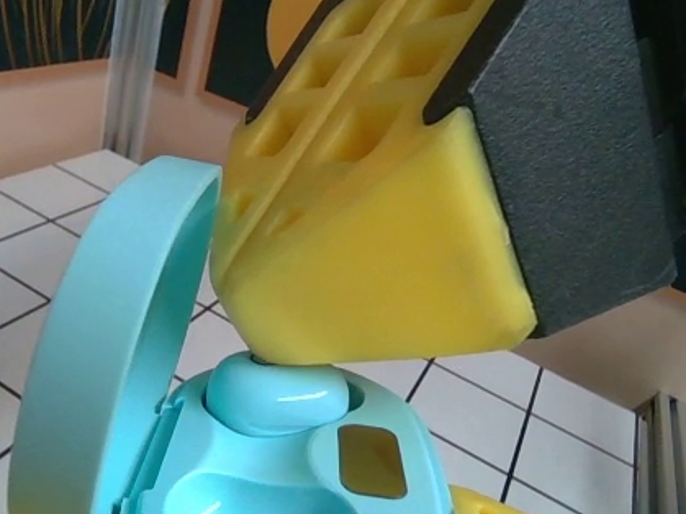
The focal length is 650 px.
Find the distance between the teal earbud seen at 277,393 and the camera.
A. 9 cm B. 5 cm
A. 9 cm
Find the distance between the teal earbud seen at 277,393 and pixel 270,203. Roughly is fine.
3 cm
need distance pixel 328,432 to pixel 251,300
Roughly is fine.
2 cm
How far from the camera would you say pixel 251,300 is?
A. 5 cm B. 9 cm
B. 9 cm
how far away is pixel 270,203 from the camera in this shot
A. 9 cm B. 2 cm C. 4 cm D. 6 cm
A. 9 cm
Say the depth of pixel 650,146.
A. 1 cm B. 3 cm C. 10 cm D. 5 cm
C. 10 cm
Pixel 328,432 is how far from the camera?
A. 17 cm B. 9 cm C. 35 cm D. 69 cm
B. 9 cm
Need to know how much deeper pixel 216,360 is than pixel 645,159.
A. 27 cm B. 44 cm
B. 44 cm
